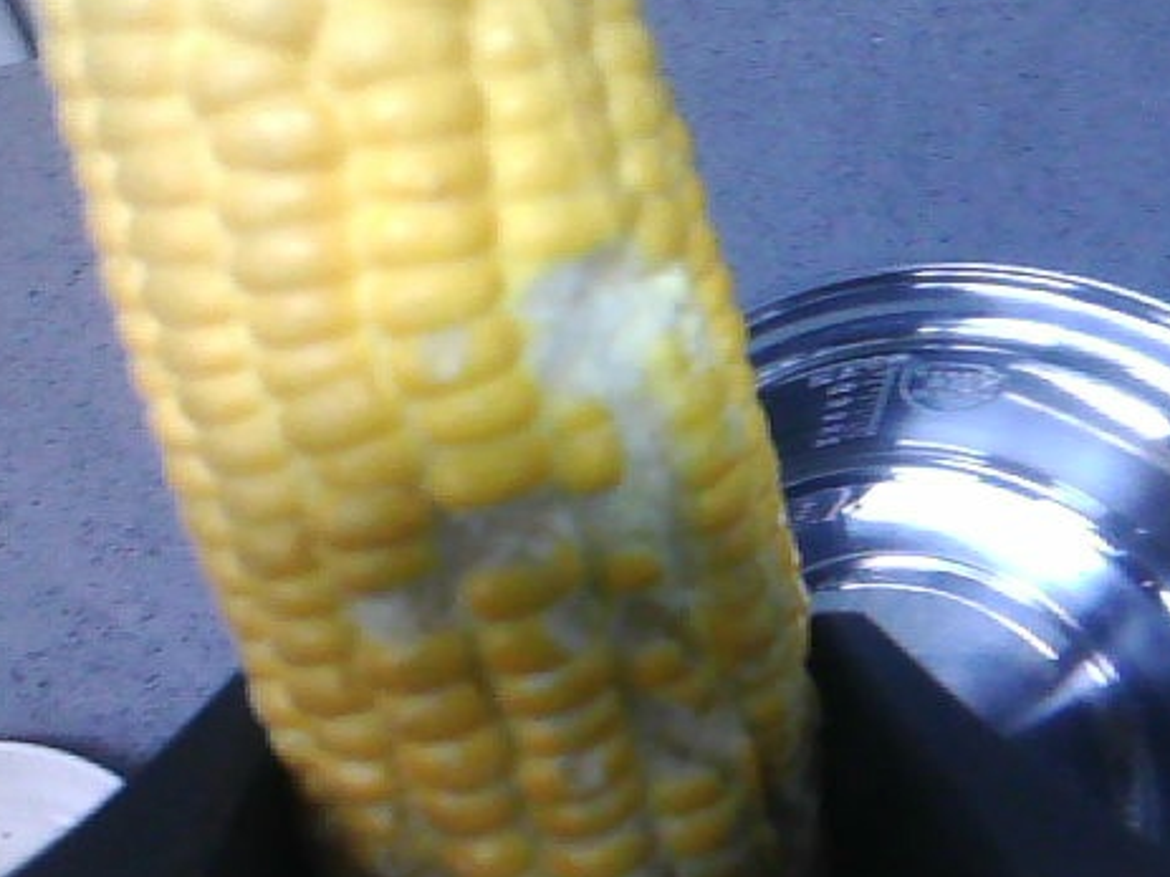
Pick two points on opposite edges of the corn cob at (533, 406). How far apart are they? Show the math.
True size ≈ 4.3 cm
Opposite edges: (181, 505), (741, 348)
Size in pixels = √((741 − 181)² + (505 − 348)²) = 582 px
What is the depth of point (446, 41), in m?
0.078
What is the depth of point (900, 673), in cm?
10.1
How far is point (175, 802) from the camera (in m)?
0.087
